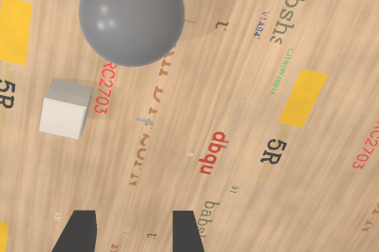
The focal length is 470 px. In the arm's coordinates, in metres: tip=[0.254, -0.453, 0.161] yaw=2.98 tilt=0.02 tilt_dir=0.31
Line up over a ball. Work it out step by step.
Ball: at (132, 13)
Going straight down, the gripper lands at: (154, 43)
Offset right in the image ≈ -0.011 m
Offset up in the image ≈ 0.016 m
Image right, in the arm's axes = (cos(yaw), sin(yaw)) = (cos(2.98), sin(2.98)) = (-0.987, 0.161)
Image up, in the arm's axes = (-sin(yaw), cos(yaw)) = (-0.161, -0.987)
Move = offset right × image right + offset up × image up = -0.011 × (-0.987, 0.161) + 0.016 × (-0.161, -0.987) = (0.008, -0.018) m
Goal = tip + move = (0.254, -0.453) + (0.008, -0.018) = (0.262, -0.471) m
Distance to move = √(0.008² + (-0.018)²) = 0.01970 m
Already lined up (within 0.02 m)? 0.01970 < 0.02, so yes
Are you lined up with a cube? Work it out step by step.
Cube: at (65, 109)
Going straight down, the gripper lands at: (154, 43)
Offset right in the image ≈ -0.056 m
Offset up in the image ≈ -0.058 m
Image right, in the arm's axes = (cos(yaw), sin(yaw)) = (cos(2.98), sin(2.98)) = (-0.987, 0.161)
Image up, in the arm's axes = (-sin(yaw), cos(yaw)) = (-0.161, -0.987)
Move = offset right × image right + offset up × image up = -0.056 × (-0.987, 0.161) + (-0.058) × (-0.161, -0.987) = (0.065, 0.048) m
Goal = tip + move = (0.254, -0.453) + (0.065, 0.048) = (0.319, -0.405) m
Distance to move = √(0.065² + 0.048²) = 0.081 m
Lined up (within 0.02 m)? 0.081 ≥ 0.02, so no
